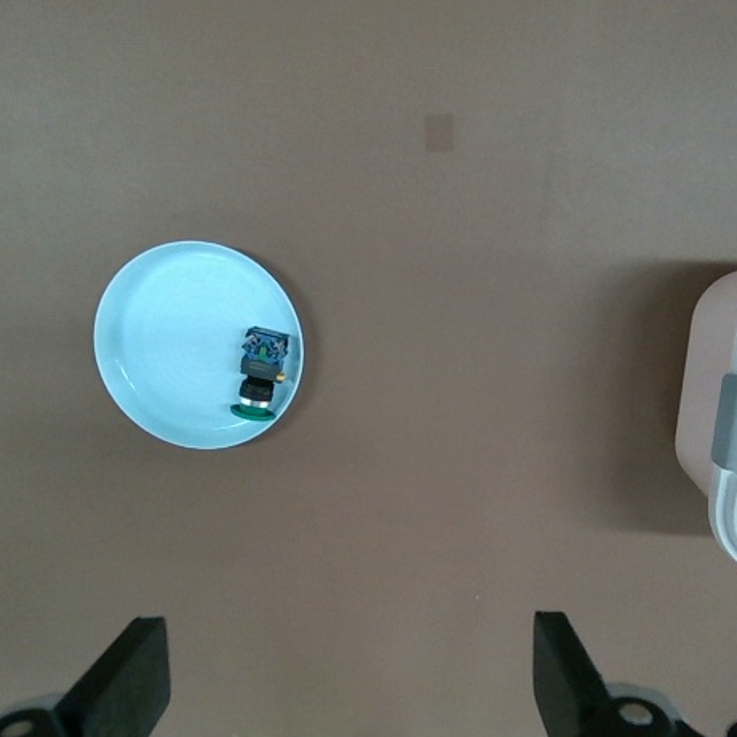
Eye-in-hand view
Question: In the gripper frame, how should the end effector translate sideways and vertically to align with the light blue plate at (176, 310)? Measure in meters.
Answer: left by 0.183 meters, up by 0.099 meters

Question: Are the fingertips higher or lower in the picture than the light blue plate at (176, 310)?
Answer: lower

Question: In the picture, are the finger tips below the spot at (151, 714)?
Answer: no

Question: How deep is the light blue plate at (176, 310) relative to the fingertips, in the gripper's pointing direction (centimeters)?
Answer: ~39.4 centimeters

